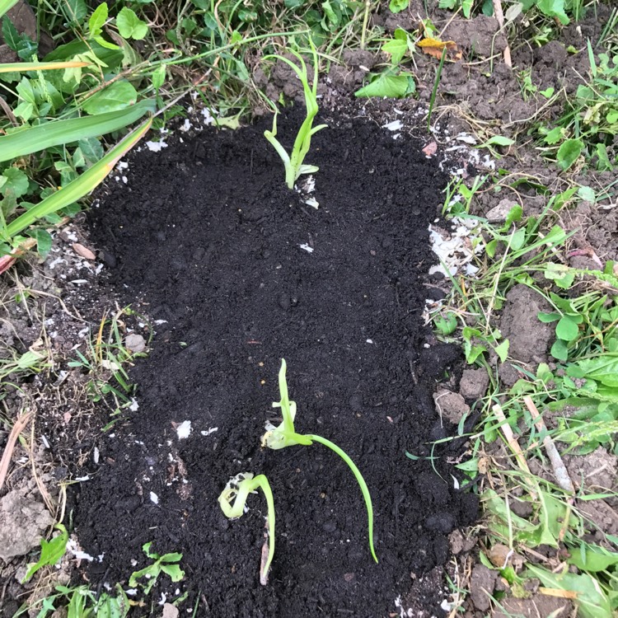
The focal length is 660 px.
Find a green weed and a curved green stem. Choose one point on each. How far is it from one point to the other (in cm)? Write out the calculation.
Green weed: pixel (156, 569), depth: about 47.1 cm
Curved green stem: pixel (358, 479), depth: about 45.3 cm
Gap across the image: about 15.8 cm
Depth gap = 47.1 - 45.3 = 1.8 cm
Straight-line distance = sqrt(gap across the image^2 + depth gap^2) = sqrt(15.8^2 + 1.8^2) = 15.9 cm
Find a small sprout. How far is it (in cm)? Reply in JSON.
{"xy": [293, 439], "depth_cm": 44.9}
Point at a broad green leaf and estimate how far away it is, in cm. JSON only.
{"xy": [77, 184], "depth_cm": 52.5}
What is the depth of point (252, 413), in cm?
50.6
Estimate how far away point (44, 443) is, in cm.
50.7
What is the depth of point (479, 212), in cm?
58.1
